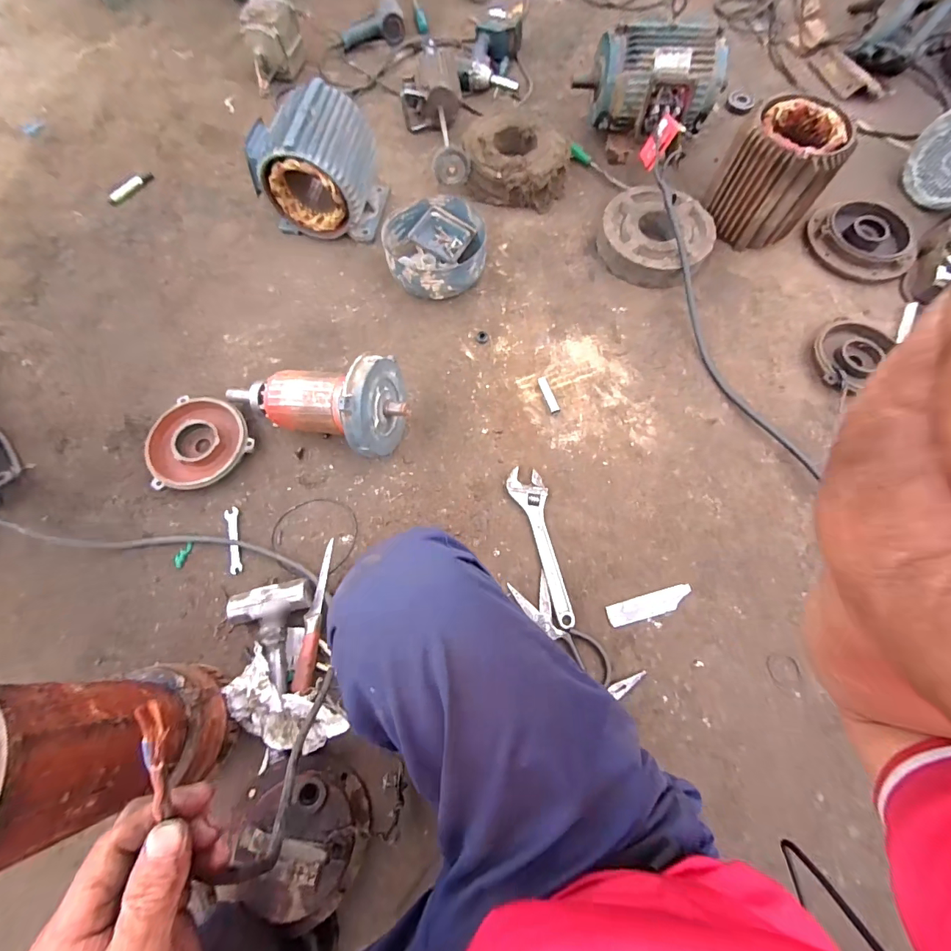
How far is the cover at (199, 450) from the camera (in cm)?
81.7
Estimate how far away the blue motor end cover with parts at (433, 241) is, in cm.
93.7
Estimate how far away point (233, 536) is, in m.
0.78
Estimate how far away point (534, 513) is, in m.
0.77
